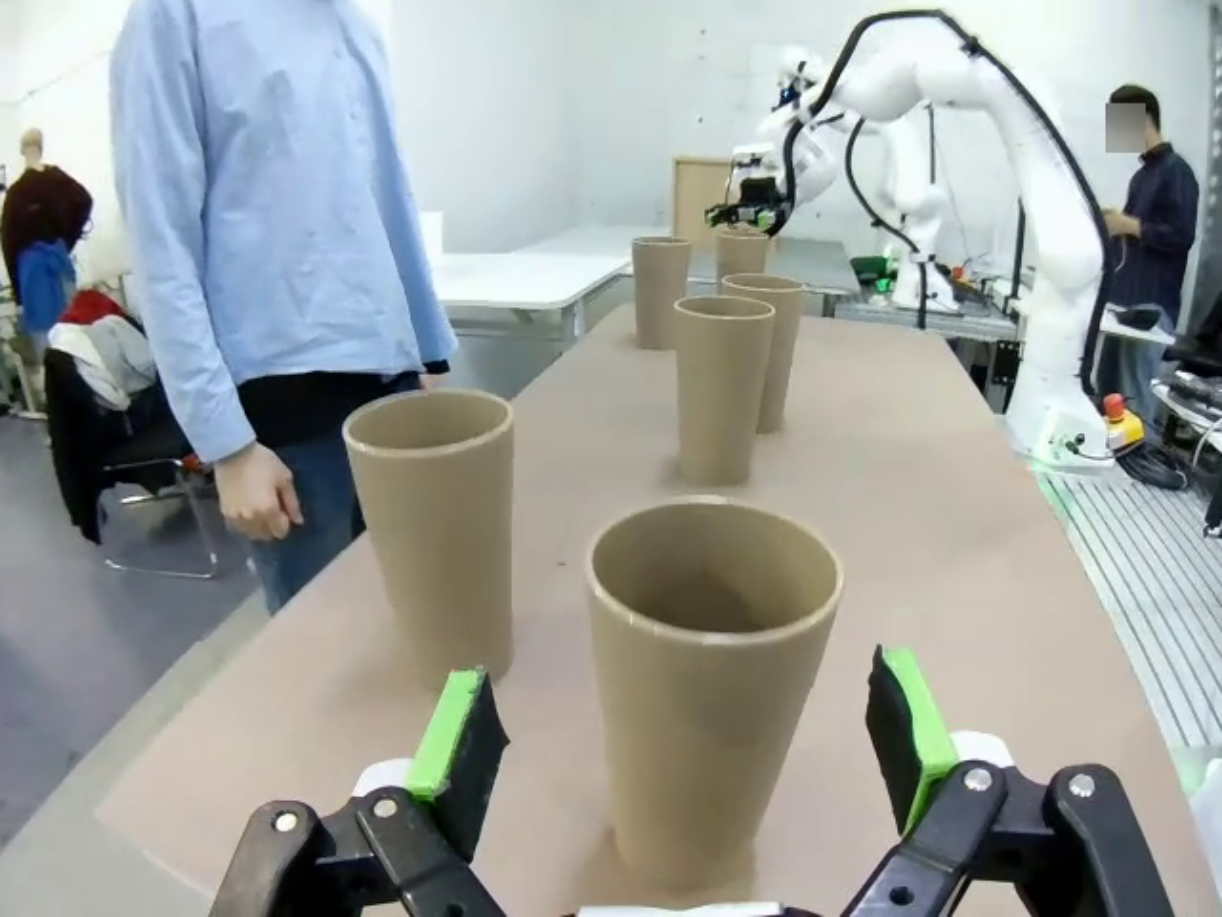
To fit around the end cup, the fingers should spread 71 millimetres.
